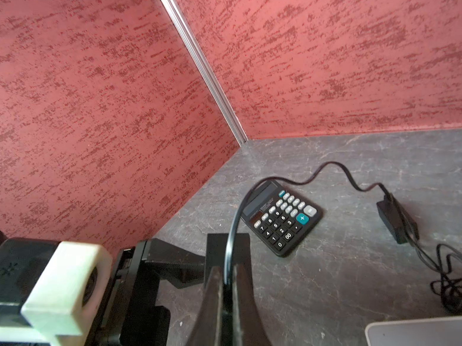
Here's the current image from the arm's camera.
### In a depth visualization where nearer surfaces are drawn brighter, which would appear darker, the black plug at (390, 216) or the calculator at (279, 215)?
the calculator

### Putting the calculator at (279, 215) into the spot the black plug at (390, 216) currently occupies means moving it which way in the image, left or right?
right

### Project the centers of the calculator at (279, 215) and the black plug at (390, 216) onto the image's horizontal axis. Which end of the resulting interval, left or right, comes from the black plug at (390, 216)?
right

